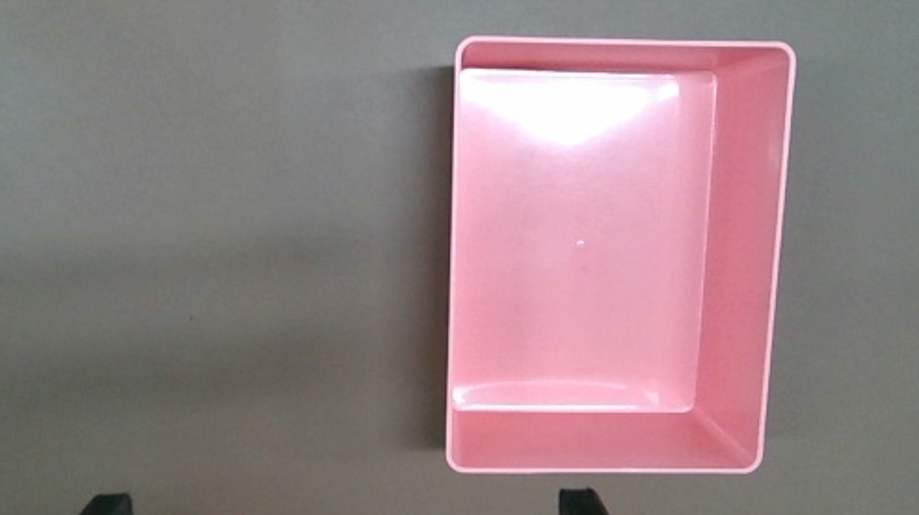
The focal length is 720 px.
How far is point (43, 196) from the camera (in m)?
0.62
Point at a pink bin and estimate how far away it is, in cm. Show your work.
Pixel: (772, 257)
Endpoints: (451, 253), (777, 262)
Span in the image = sqrt((777 - 451)**2 + (262 - 253)**2) = 326 px
True span ~ 25.3 cm
Depth = focal length * true span / span in the image = 720 * 25.3 / 326 = 55.9 cm
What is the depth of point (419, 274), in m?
0.63
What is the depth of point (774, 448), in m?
0.65
